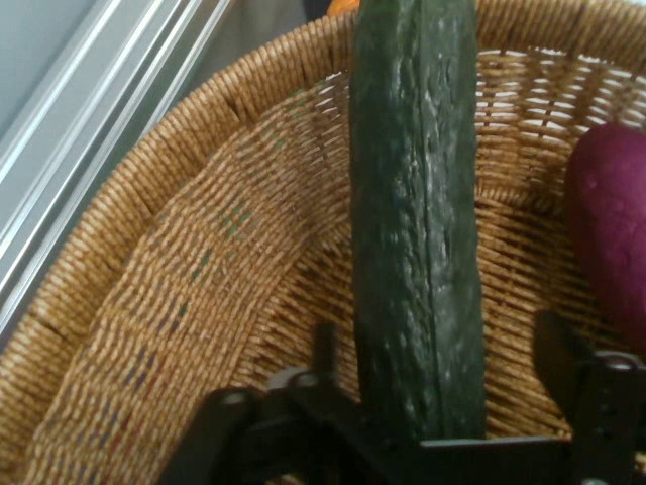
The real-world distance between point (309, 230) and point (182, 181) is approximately 57 millimetres.
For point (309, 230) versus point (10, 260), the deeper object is point (10, 260).
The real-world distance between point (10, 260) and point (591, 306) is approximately 325 millimetres.
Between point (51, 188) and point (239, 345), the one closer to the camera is point (239, 345).
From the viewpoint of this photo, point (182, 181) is 226 millimetres away.
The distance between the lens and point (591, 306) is 228 millimetres.
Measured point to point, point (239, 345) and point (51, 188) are 223 millimetres apart.
